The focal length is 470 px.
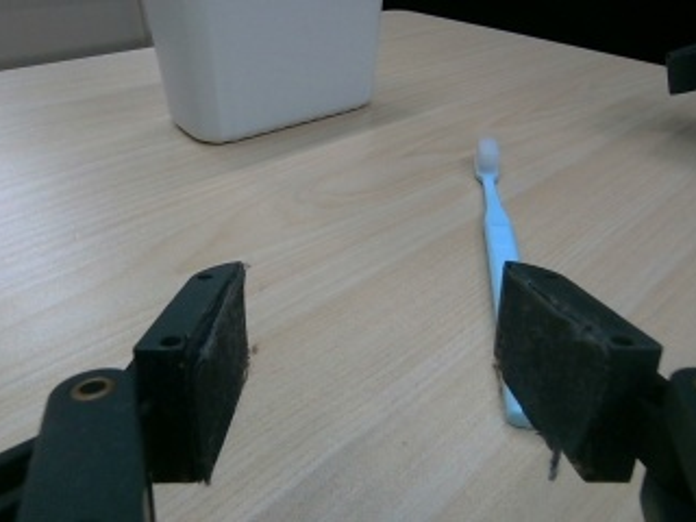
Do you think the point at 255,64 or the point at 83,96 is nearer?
the point at 255,64

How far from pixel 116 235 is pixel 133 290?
0.043m

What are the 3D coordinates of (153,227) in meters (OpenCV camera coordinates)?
(-0.093, -0.016, 0.220)

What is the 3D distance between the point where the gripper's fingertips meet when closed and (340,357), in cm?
5.8

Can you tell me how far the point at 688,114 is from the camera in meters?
0.384

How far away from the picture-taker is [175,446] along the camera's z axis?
67 mm

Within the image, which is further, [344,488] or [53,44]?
[53,44]

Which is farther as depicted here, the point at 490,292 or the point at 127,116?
the point at 127,116

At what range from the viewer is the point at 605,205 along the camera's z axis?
267 millimetres

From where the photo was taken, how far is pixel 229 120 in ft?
0.925

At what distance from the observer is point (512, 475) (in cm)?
13.2

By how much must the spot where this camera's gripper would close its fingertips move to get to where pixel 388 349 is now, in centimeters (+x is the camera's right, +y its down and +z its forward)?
(0.7, 2.5, 5.5)

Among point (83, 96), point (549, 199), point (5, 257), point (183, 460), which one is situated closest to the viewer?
point (183, 460)

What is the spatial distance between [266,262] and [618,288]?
15.3 centimetres

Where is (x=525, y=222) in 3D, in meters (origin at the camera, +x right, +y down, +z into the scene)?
(0.091, -0.020, 0.246)

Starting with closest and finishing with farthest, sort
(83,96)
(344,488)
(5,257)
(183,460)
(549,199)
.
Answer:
(183,460) < (344,488) < (5,257) < (549,199) < (83,96)

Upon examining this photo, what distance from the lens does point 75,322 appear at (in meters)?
0.169

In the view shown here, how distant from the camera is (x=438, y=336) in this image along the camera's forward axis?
175 mm

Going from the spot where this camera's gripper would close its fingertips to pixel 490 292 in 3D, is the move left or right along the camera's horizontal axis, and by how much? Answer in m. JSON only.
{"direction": "right", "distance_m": 0.052}

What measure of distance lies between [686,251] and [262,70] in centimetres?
24.6

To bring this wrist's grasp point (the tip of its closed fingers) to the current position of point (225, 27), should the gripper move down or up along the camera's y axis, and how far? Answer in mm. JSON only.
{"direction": "up", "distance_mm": 133}

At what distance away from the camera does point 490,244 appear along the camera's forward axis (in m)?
0.216

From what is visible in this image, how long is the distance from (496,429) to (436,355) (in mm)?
32

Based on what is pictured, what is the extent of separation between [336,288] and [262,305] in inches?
1.23

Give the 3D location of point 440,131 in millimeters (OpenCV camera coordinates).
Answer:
(66, -92, 338)

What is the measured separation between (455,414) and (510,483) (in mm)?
25

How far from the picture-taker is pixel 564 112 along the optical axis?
1.222ft
